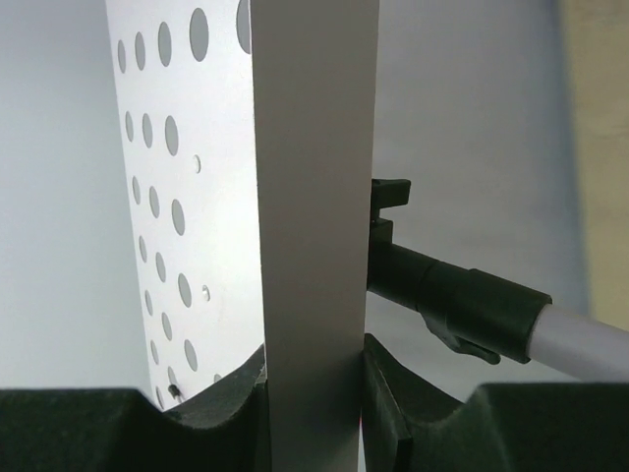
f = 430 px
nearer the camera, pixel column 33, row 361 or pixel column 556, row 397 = pixel column 556, row 397
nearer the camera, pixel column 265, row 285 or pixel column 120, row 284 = pixel column 265, row 285
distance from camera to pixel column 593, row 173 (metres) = 0.415
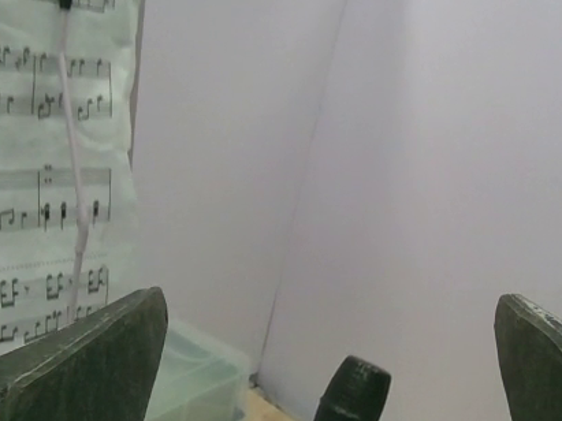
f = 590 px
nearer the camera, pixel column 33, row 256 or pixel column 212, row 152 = pixel column 33, row 256
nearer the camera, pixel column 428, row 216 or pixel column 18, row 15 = pixel column 18, row 15
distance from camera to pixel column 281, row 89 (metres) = 1.068
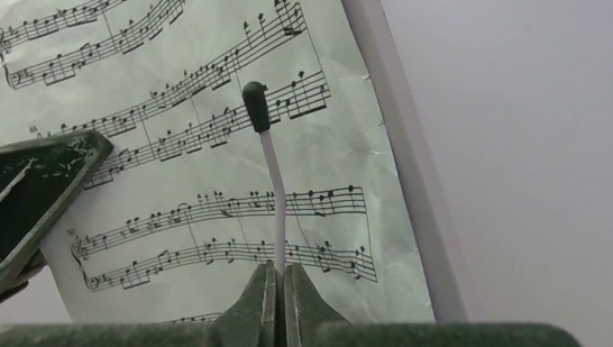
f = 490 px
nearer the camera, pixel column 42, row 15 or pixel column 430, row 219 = pixel column 430, row 219
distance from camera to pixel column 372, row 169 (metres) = 0.138
